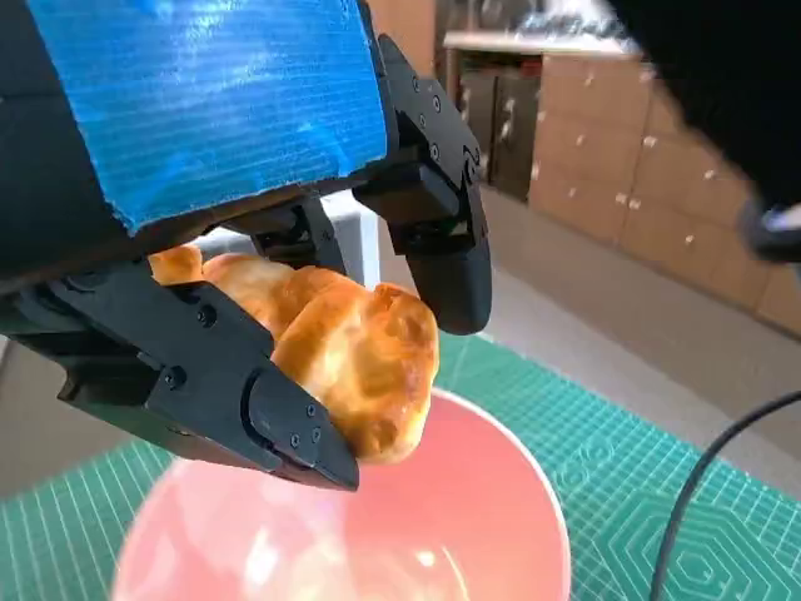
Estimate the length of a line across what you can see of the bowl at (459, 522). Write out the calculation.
True size ≈ 19.6 cm
Edge pixels: (149, 495), (555, 495)
Apparent size = 555 - 149 = 406 px
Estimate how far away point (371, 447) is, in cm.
11.7
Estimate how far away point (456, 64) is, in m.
3.12
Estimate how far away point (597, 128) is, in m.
2.35
